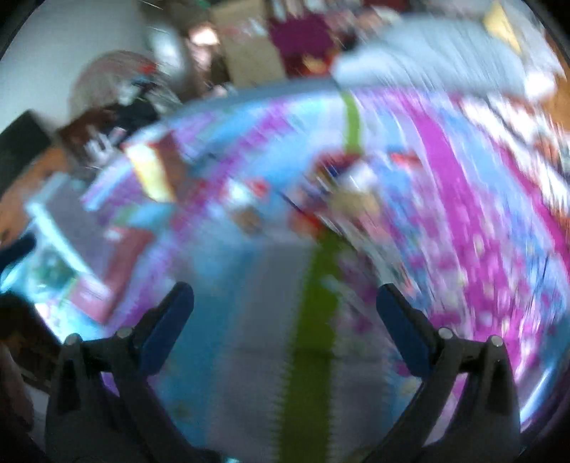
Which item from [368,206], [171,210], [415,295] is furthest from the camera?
[171,210]

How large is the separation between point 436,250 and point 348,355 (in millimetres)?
161

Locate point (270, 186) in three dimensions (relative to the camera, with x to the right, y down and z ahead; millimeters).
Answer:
(-19, -68, 364)

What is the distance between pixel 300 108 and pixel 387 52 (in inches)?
18.35

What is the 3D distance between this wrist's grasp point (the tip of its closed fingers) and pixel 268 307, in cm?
10.1

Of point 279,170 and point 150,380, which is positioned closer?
point 150,380

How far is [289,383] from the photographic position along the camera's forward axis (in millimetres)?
155

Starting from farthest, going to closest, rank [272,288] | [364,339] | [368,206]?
[368,206]
[272,288]
[364,339]

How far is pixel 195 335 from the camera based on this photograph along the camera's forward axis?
201 millimetres

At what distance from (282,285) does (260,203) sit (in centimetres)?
14.7

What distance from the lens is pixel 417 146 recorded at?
1.207ft

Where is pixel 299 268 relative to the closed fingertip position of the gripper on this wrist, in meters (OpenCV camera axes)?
(0.020, 0.011, 0.116)

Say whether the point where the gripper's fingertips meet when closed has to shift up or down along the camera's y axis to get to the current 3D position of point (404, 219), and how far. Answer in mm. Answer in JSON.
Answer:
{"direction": "up", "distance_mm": 45}

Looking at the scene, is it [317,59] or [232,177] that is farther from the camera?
[317,59]

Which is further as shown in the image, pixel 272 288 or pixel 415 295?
pixel 272 288

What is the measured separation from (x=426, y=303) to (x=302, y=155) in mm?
344

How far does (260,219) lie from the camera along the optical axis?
31.4 centimetres

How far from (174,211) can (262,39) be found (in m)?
1.552

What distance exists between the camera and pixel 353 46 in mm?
1099

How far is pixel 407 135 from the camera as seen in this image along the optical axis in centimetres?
40.6

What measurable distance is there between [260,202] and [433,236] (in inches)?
9.99

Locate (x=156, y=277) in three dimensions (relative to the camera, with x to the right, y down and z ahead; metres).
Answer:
(-0.176, 0.072, 0.268)

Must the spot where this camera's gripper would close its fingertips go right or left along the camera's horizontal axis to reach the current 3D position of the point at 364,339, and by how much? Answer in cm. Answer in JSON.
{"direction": "right", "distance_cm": 7.3}

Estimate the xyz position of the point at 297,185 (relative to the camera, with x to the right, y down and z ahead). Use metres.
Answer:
(0.026, -0.067, 0.353)

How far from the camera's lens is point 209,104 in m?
1.006

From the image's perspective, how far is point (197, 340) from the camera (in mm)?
197

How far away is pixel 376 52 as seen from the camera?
1.940ft
